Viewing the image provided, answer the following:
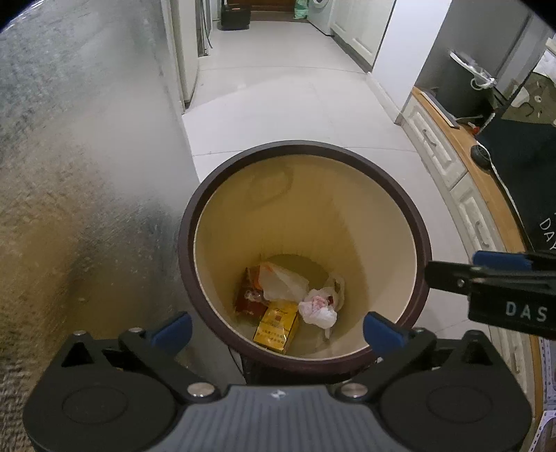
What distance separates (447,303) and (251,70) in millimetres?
1521

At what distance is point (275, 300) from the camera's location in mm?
428

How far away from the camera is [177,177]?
0.35 metres

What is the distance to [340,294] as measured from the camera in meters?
0.44

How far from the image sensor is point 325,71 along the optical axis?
51.27 inches

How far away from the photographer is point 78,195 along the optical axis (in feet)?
0.41

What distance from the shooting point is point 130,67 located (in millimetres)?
173

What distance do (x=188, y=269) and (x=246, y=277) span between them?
257mm

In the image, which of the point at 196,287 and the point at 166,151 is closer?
the point at 196,287

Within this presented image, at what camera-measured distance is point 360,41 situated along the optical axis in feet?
4.13

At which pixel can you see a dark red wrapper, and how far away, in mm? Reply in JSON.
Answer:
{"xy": [248, 303], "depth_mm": 442}

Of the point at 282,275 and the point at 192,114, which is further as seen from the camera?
the point at 192,114

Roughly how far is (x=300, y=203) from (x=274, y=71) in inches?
52.11

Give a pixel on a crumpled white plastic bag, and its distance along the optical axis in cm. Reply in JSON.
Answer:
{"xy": [318, 308], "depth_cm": 36.1}

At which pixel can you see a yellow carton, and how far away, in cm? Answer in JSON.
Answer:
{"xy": [276, 327], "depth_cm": 41.9}

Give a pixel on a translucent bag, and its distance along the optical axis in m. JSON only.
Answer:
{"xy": [283, 280], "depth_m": 0.418}

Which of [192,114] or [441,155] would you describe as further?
[192,114]

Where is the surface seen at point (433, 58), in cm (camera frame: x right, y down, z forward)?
(69.1, -86.8, 74.3)

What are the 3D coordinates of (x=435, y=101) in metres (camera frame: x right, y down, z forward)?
(0.715, -0.689, 0.863)

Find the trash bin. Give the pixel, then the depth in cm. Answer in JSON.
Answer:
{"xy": [422, 243], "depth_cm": 23.8}

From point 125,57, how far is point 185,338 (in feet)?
0.82

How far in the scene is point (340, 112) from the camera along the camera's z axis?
1.12 meters
